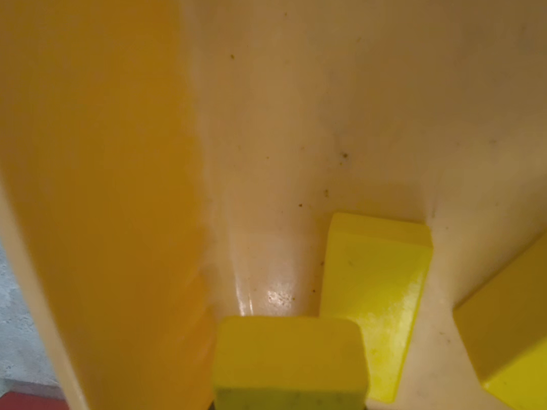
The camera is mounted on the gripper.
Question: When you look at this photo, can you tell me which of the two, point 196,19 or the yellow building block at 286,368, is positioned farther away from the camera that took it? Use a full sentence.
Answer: In this photo, of point 196,19 and the yellow building block at 286,368, the more distant one is point 196,19.

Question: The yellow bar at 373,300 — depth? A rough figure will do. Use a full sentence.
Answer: The yellow bar at 373,300 has a depth from the camera of 105 mm.

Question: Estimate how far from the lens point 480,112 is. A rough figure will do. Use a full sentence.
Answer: The estimated depth of point 480,112 from the camera is 94 mm.

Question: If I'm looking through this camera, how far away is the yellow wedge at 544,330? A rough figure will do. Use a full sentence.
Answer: The z-distance from the camera to the yellow wedge at 544,330 is 87 mm.

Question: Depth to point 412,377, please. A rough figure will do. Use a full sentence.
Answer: In this image, the depth of point 412,377 is roughly 134 mm.

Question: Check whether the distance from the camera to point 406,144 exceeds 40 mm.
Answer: yes

